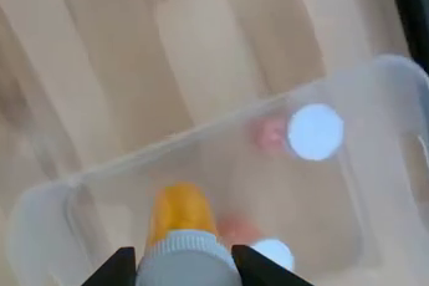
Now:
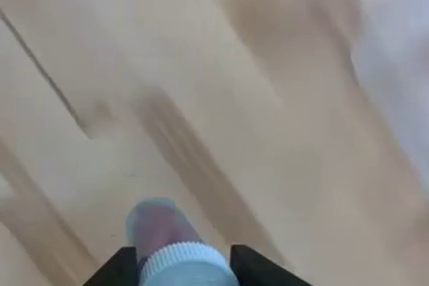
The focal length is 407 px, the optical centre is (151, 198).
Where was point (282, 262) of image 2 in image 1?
out of view
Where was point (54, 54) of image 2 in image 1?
out of view
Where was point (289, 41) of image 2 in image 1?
[15, 179]
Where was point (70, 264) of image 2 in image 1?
out of view
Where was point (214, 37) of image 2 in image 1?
out of view
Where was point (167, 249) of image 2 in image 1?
moved
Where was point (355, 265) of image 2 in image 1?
out of view
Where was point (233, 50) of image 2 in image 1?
out of view
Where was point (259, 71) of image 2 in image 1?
out of view
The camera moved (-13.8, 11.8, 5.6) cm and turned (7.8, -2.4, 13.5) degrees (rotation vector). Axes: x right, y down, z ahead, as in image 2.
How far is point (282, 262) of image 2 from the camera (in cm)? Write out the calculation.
Match in image 1: out of view, so can't triangulate
Depth ≈ 19.9 cm
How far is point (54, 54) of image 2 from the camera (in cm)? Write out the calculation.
Match in image 1: out of view, so can't triangulate
Depth ≈ 19.6 cm
